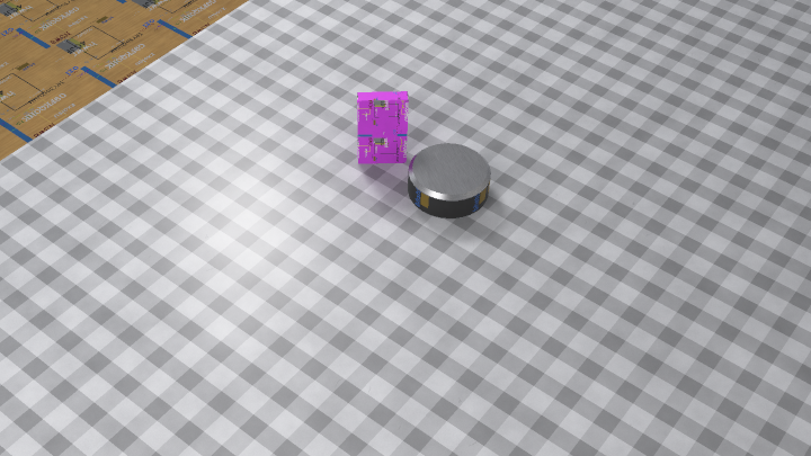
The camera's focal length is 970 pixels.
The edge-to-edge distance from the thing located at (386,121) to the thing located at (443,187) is 2.0 centimetres.
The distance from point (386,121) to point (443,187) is 9.5 centimetres.
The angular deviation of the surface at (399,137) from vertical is 0 deg.
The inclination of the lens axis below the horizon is 47 deg.
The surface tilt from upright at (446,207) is 0 deg.
